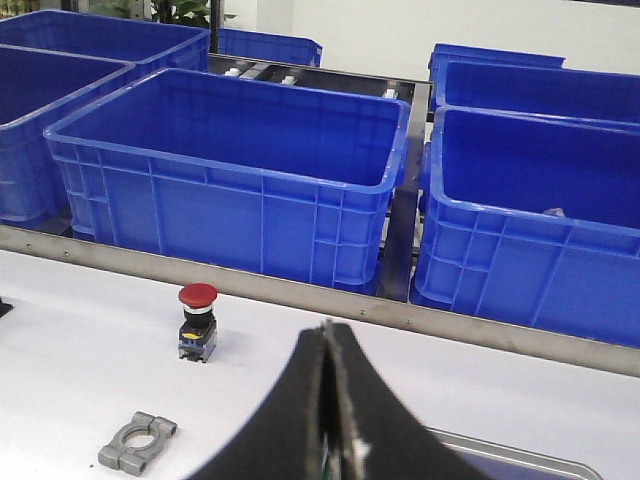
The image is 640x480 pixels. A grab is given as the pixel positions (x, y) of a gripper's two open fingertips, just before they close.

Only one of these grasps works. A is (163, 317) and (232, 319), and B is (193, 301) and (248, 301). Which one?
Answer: A

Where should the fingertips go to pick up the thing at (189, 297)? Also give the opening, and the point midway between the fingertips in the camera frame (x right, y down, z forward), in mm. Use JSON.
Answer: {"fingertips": [[168, 320], [227, 317]], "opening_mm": 59, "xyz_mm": [-122, 93, 508]}

